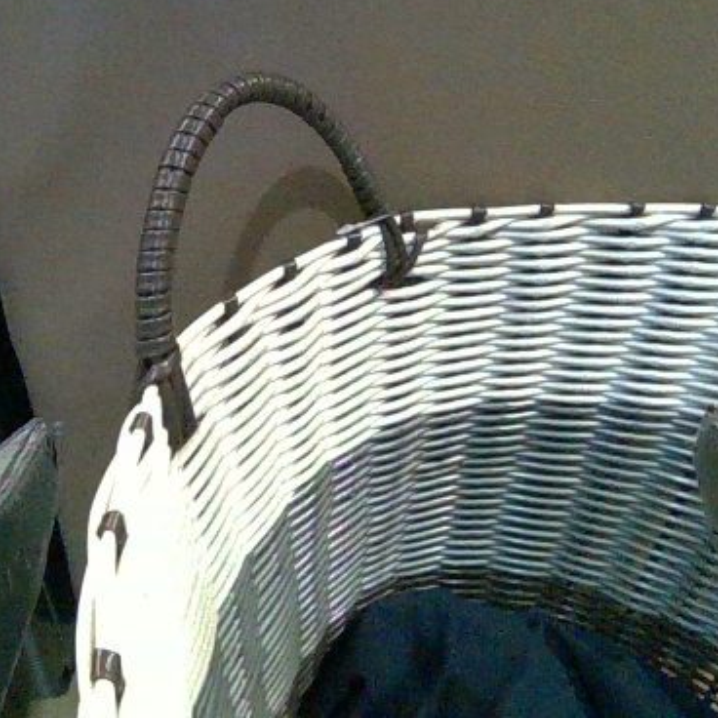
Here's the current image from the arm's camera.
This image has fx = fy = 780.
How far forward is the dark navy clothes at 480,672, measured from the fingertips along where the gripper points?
Approx. 18.5 cm.
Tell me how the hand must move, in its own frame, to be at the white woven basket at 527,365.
It's 11.2 cm right, 17.9 cm down and 24.4 cm forward in the gripper's frame.
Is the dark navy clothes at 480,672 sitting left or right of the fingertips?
That's right.
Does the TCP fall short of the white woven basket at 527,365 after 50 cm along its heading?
no
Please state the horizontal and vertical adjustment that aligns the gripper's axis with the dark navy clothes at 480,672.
Aligning the claw with the dark navy clothes at 480,672 in the gripper's frame takes 9.7 cm right and 35.1 cm down.
